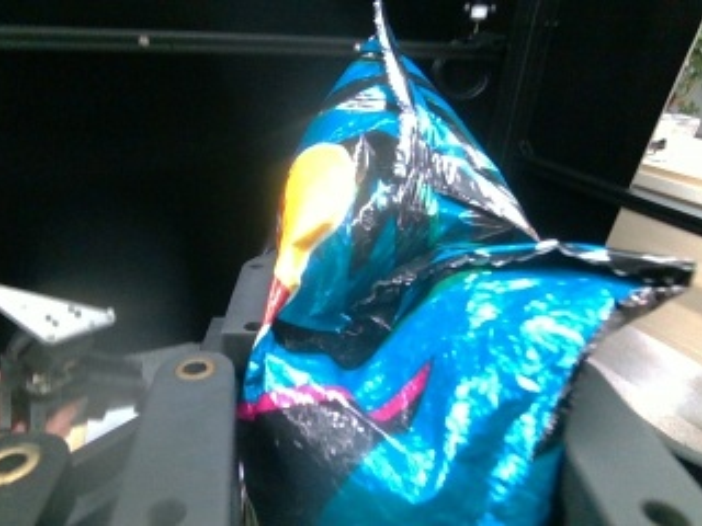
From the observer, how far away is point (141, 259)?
3.630 ft

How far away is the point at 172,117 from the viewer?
1.03 m

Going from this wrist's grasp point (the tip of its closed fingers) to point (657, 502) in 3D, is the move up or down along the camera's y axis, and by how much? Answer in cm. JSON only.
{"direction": "down", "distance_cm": 1.9}

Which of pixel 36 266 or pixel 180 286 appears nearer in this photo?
pixel 36 266

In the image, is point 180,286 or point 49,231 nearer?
point 49,231

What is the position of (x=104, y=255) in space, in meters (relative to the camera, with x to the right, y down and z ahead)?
(-0.574, -0.018, 1.059)

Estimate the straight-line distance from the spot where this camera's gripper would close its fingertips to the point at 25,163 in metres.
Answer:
1.07

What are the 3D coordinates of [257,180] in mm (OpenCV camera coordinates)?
(-237, -208, 1188)

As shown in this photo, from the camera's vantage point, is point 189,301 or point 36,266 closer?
point 36,266

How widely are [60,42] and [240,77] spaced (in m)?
0.37

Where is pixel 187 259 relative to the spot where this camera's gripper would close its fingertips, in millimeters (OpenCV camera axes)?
(-410, -15, 1054)

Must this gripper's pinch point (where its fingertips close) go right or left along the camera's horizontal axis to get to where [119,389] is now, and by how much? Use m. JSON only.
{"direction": "left", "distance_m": 0.188}

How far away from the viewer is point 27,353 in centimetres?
33.0

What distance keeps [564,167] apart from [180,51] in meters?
1.01

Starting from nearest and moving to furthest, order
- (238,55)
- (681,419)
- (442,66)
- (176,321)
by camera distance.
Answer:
(238,55) → (176,321) → (442,66) → (681,419)

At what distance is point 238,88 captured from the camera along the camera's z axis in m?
1.08

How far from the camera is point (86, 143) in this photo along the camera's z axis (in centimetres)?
96.6

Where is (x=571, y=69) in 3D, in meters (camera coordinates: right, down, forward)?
(0.569, -0.505, 1.291)

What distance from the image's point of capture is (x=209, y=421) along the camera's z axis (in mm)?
60

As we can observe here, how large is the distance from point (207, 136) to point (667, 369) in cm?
159.1

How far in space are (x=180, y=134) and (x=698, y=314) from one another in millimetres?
1472

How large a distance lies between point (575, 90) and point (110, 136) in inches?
45.47

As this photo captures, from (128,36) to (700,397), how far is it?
1858mm

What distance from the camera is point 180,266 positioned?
3.822 ft

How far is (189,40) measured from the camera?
0.98m

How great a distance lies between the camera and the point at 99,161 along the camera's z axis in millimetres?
990

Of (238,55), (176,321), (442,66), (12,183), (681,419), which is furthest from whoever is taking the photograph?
(681,419)
